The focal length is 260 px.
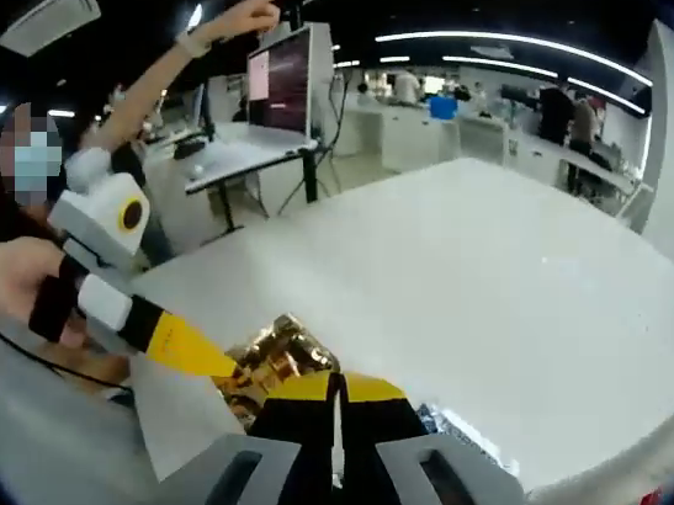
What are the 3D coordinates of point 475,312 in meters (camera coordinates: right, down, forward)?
(0.170, 0.073, 0.285)

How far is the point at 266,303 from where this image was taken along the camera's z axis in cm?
31.9

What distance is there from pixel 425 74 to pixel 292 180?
3.82 m

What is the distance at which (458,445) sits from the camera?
0.05 metres

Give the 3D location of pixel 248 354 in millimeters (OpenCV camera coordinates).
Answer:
(-49, 56, 131)

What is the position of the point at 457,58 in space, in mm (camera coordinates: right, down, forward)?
(2158, -3514, 3369)

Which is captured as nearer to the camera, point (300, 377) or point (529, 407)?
point (300, 377)

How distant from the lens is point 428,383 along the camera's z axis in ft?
0.71

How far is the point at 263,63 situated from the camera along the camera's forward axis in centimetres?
50.7

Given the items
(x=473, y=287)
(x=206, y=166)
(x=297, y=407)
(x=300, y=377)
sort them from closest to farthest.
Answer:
(x=297, y=407) → (x=300, y=377) → (x=473, y=287) → (x=206, y=166)

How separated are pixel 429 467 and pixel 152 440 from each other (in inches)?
10.28

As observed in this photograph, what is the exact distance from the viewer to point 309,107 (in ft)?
1.41

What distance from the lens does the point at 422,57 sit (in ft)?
11.87

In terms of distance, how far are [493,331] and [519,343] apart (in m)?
0.04

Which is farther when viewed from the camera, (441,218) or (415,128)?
(415,128)

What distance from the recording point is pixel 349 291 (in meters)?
0.33

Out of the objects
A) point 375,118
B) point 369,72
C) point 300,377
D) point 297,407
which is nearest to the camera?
point 297,407

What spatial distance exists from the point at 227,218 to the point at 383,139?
2.01 metres

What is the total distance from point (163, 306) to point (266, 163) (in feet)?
0.98

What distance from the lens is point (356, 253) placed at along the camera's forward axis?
40.1 centimetres

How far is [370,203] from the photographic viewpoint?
1.814 ft

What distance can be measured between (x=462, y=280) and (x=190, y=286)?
15.64 inches

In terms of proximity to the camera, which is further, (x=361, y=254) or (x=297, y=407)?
(x=361, y=254)
